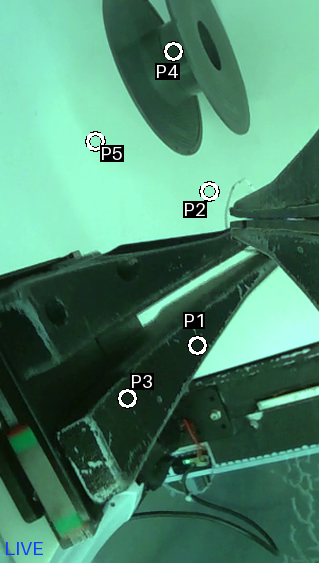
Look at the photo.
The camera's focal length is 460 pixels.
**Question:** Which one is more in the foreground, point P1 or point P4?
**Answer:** Point P1.

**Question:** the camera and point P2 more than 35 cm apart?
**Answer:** Yes.

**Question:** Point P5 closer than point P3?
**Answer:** No.

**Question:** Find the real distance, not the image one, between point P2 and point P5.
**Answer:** 18.6 cm.

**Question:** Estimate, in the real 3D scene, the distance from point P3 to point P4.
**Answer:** 37.9 cm.

